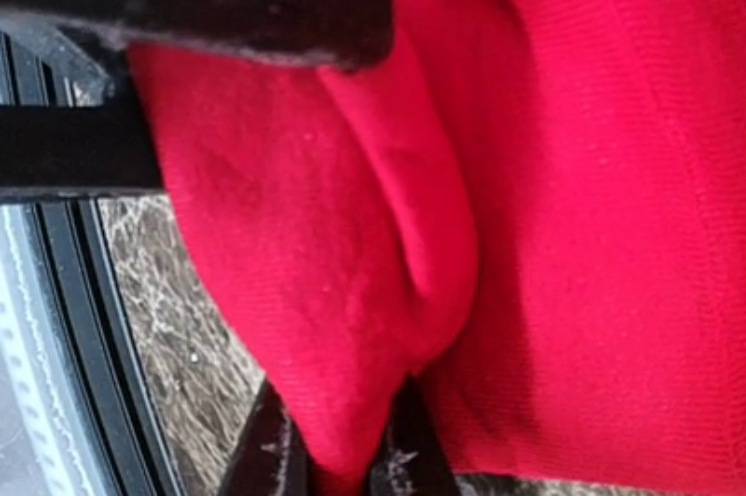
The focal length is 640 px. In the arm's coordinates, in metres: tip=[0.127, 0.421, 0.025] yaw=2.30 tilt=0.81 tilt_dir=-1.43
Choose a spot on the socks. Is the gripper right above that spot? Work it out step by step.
Socks: at (649, 103)
Where the gripper would land: (405, 367)
Error right in the picture ≈ 0.034 m
Error up in the picture ≈ 0.041 m
Picture right, in the arm's axes = (cos(yaw), sin(yaw)) = (cos(2.30), sin(2.30)) = (-0.666, 0.746)
Picture up, in the arm's axes = (-sin(yaw), cos(yaw)) = (-0.746, -0.666)
Move = error right × picture right + error up × picture up = 0.034 × (-0.666, 0.746) + 0.041 × (-0.746, -0.666) = (-0.053, -0.002) m
New position = tip + move = (0.127, 0.421) + (-0.053, -0.002) = (0.074, 0.419) m
Length of the move = √((-0.053)² + (-0.002)²) = 0.053 m
Lined up (within 0.02 m)? 0.053 ≥ 0.02, so no
